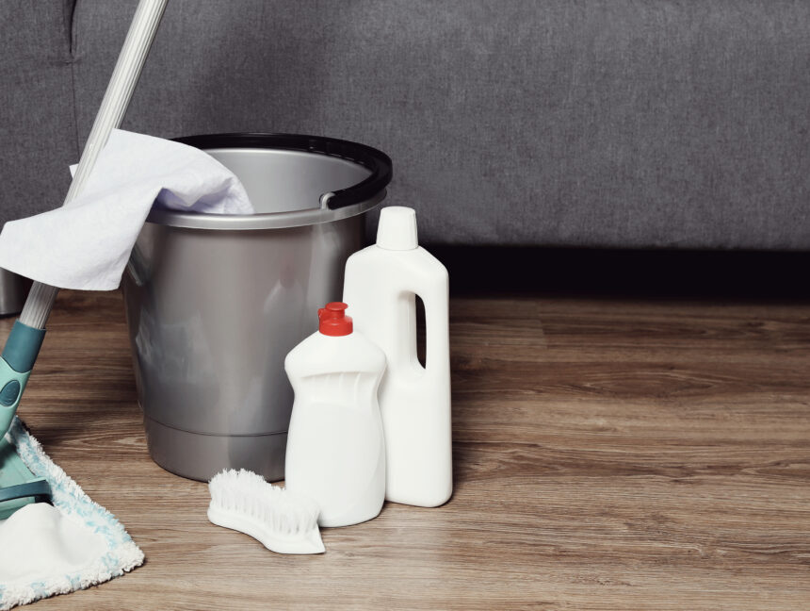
true distance the grey plastic bucket at <242, 298> to the scrub brush at <265, 512>	0.7 feet
true distance the point at <526, 66> to the point at <800, 357>	1.6 feet
farther from lens, the point at <637, 238> or the grey plastic bucket at <242, 298>	the point at <637, 238>
Euclidean distance the point at <348, 246> to the point at <637, 238>	1.7 feet
